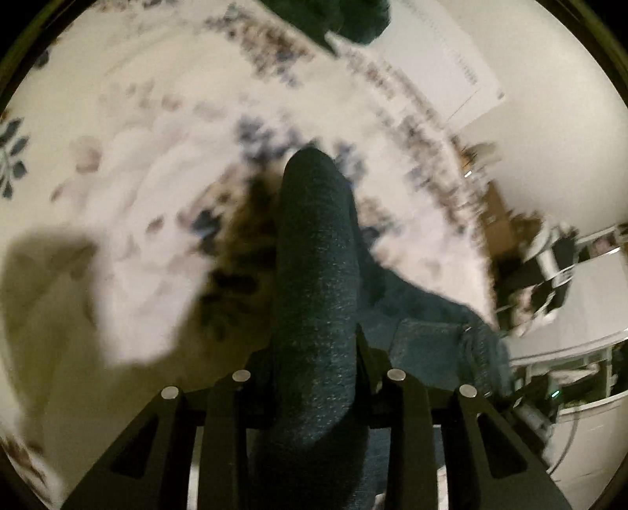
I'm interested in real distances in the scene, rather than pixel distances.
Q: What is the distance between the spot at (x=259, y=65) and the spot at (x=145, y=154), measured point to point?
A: 211mm
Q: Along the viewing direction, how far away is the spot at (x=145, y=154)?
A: 120mm
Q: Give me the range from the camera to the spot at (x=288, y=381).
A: 74mm
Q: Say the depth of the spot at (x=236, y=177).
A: 167mm
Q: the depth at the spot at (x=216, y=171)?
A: 156mm
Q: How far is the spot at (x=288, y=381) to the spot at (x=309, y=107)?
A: 304mm
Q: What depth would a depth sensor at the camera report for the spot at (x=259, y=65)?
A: 222mm
